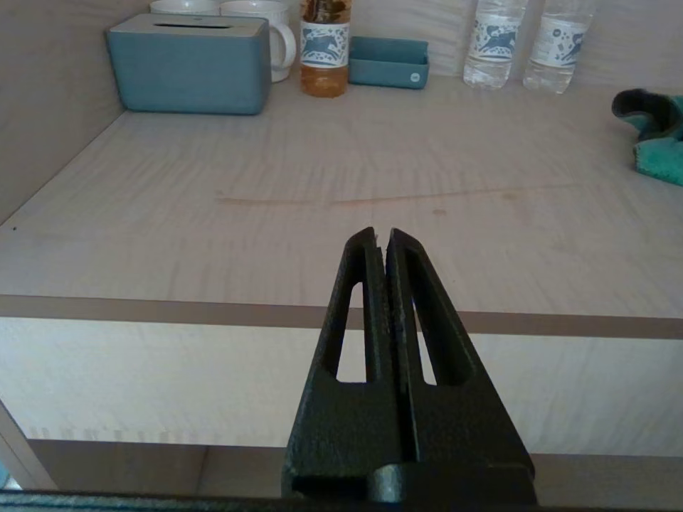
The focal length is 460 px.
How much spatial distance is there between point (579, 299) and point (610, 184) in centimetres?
18.3

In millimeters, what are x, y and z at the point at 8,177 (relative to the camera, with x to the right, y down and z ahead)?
(-255, -60, 351)

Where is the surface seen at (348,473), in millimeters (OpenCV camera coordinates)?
(1, 32, 67)

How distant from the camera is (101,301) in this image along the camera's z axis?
28.9 cm

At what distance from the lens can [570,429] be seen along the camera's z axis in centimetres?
36.0

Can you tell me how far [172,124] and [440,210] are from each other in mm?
304

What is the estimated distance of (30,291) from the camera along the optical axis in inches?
11.43

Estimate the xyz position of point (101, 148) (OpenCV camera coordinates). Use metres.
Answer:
(-0.232, -0.104, 0.445)

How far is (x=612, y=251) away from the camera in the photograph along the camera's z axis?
1.146 feet

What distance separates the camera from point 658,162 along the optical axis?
0.440 metres

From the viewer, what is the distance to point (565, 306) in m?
0.300

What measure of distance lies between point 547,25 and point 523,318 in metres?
0.479

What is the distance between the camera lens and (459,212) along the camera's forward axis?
0.383 metres

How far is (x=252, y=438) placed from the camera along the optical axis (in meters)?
0.369

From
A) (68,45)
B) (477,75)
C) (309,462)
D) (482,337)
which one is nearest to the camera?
(309,462)

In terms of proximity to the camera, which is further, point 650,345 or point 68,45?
point 68,45

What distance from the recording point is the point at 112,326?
29.4cm

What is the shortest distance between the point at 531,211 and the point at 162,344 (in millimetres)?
307

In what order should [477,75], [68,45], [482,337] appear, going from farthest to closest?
[477,75] > [68,45] > [482,337]

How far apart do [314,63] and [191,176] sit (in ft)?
0.808

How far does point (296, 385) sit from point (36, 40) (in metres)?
0.346

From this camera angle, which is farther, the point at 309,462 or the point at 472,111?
the point at 472,111

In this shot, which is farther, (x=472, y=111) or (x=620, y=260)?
(x=472, y=111)
